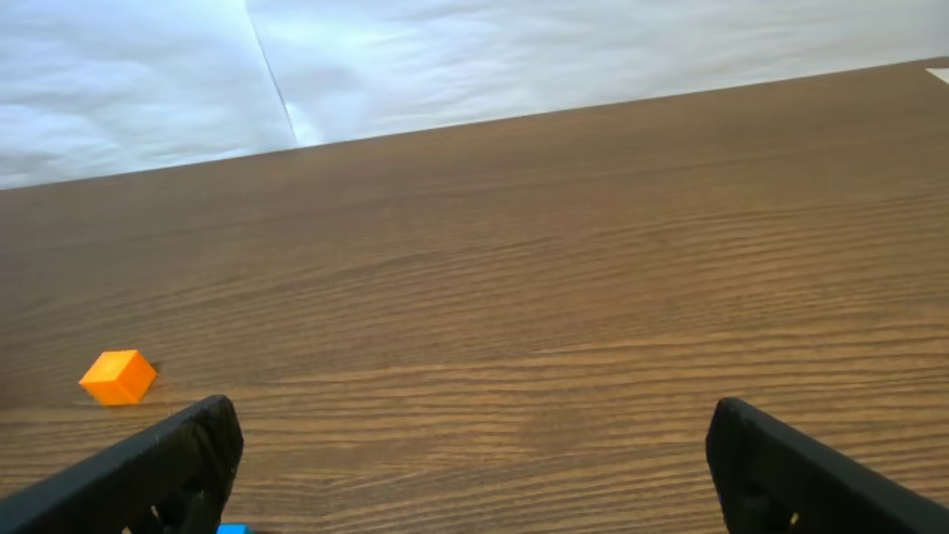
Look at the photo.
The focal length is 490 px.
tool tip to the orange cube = 31.9 centimetres.
